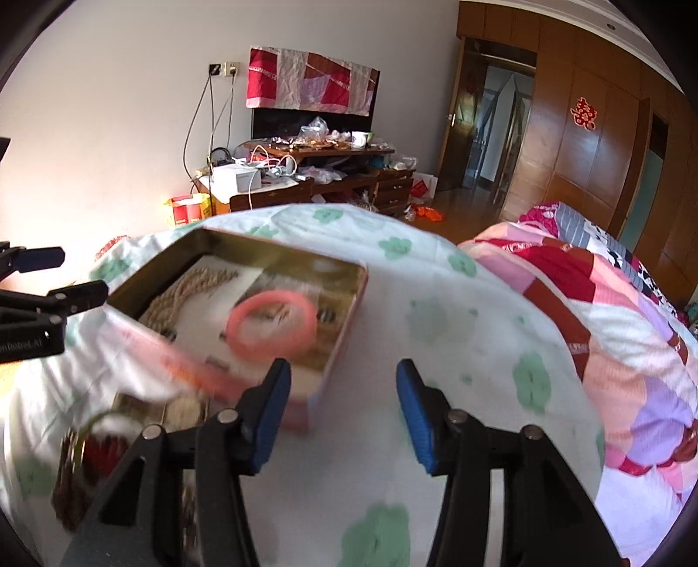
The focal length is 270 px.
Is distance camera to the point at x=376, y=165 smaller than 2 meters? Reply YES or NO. YES
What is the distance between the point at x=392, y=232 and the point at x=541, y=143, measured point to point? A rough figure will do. 2.8 meters
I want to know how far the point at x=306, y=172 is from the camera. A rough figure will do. 1.3 meters
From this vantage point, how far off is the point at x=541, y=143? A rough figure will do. 1.8 meters
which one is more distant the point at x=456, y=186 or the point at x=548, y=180 the point at x=456, y=186
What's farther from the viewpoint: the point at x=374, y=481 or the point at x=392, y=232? the point at x=392, y=232
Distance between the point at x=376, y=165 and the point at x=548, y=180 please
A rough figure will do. 1.9 meters
